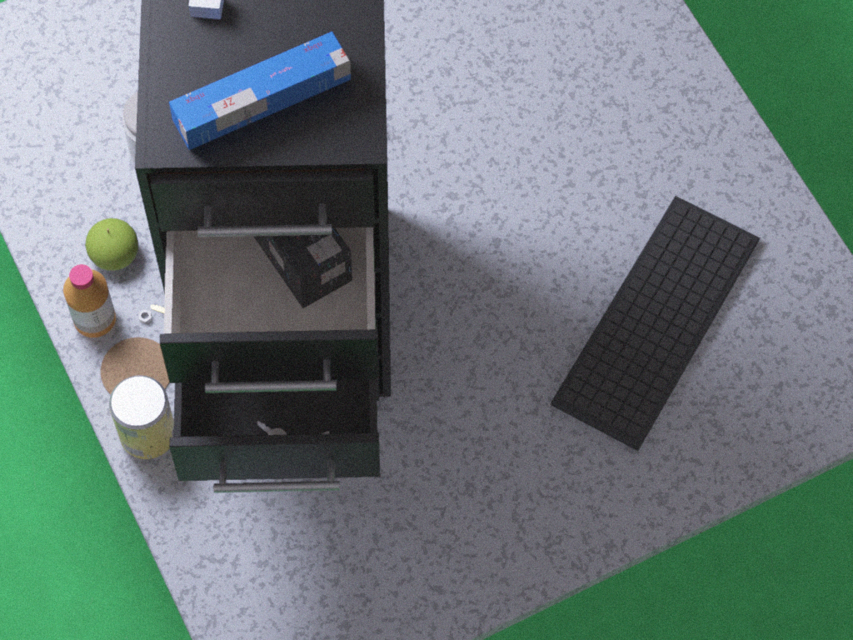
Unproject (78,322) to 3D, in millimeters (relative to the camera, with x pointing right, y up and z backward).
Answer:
(-458, -4, -2726)

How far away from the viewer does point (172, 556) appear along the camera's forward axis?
2629 mm

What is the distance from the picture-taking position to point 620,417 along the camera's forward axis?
106.25 inches

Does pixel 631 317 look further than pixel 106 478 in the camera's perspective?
No

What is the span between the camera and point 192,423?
2431 mm

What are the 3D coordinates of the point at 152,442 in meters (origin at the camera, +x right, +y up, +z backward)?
(-0.350, -0.155, -2.634)

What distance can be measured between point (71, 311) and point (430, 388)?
1.580ft

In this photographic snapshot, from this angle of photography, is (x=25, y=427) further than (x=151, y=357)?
Yes

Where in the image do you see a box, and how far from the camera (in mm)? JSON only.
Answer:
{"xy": [260, 90], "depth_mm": 2163}

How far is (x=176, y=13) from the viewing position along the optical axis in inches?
88.51

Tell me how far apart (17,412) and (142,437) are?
0.822 meters

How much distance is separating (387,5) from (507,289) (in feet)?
1.596

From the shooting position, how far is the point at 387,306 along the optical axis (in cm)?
247.9

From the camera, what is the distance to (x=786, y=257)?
2821 mm

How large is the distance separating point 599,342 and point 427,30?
550mm

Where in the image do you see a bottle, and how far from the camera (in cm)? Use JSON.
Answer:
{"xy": [89, 302], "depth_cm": 267.4}

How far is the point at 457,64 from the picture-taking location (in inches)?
116.11

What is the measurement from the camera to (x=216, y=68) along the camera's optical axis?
221.8 centimetres

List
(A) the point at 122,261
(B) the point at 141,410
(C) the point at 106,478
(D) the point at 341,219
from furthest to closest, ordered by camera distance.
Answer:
(C) the point at 106,478 → (A) the point at 122,261 → (B) the point at 141,410 → (D) the point at 341,219
